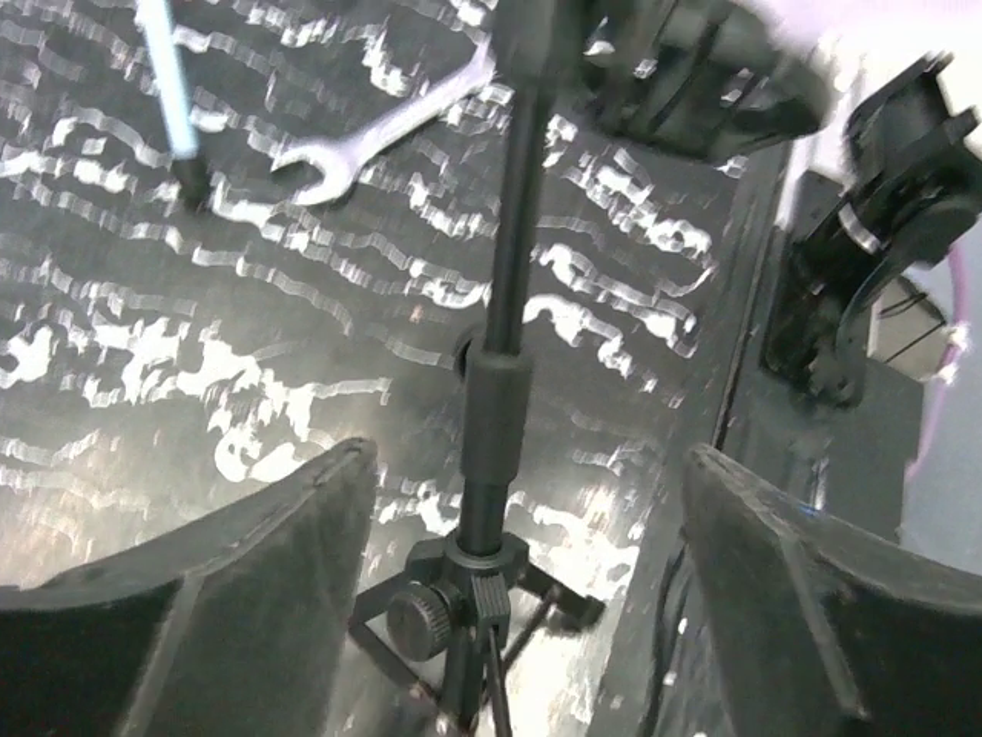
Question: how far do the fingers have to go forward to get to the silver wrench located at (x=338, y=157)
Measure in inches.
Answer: 11.4 in

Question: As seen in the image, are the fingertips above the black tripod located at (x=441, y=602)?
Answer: yes

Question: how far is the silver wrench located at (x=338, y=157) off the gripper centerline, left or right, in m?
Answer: 0.122 m left

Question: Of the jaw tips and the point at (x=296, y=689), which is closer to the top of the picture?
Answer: the jaw tips

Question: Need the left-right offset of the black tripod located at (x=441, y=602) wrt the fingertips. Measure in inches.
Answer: 1.2 in left

